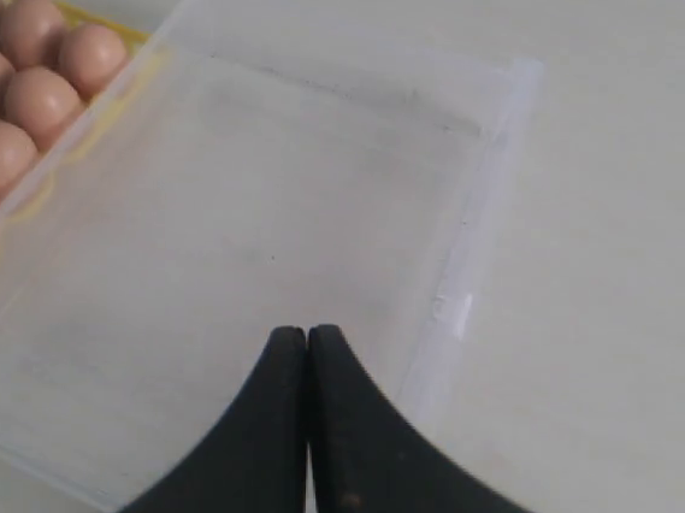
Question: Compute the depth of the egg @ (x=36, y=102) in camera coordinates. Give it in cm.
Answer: 33.7

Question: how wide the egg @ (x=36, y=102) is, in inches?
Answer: 1.6

